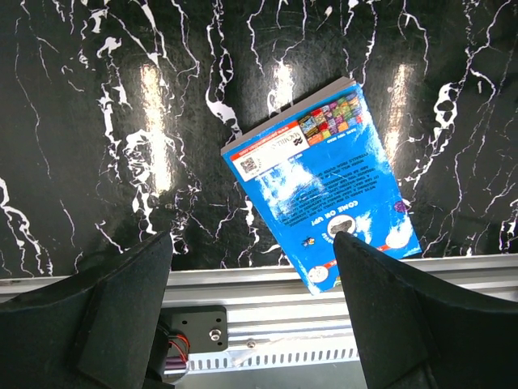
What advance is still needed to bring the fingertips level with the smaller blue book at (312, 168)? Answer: 12.8 cm forward.
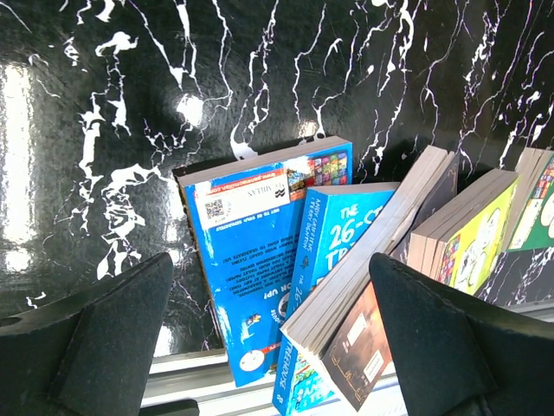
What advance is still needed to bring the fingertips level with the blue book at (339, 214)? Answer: 7.3 cm forward.
